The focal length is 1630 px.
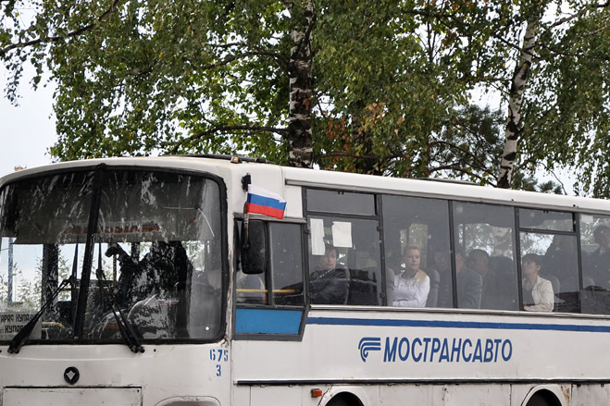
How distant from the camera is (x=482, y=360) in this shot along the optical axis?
17.5 metres

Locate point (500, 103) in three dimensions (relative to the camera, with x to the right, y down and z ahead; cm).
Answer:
(375, -192, 3151)

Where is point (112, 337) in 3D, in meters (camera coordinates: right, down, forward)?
(-1.67, 1.16, 14.05)

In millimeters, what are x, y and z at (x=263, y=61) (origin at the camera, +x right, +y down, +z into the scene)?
(-759, -2576, 29641)

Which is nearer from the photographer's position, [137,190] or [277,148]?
[137,190]

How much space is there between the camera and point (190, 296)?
46.2 feet

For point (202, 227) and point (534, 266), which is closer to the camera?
point (202, 227)

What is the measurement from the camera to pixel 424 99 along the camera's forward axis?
2477cm

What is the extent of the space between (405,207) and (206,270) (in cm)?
324

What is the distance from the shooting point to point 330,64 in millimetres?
24112

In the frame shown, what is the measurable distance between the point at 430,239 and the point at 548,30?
38.2ft

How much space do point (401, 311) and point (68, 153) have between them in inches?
469

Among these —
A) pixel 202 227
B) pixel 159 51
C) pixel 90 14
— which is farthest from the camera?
pixel 159 51

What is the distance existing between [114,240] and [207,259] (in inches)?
33.9

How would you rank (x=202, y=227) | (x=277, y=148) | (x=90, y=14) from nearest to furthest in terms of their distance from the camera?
(x=202, y=227), (x=90, y=14), (x=277, y=148)

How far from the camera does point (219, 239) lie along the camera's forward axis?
47.1 feet

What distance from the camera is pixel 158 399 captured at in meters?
13.8

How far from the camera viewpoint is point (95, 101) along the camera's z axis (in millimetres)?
21414

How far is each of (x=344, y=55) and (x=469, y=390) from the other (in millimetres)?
7882

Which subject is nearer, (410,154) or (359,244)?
(359,244)

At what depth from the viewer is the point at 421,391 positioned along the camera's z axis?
655 inches

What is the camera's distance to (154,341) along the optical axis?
550 inches

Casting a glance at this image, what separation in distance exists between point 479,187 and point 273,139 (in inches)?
515
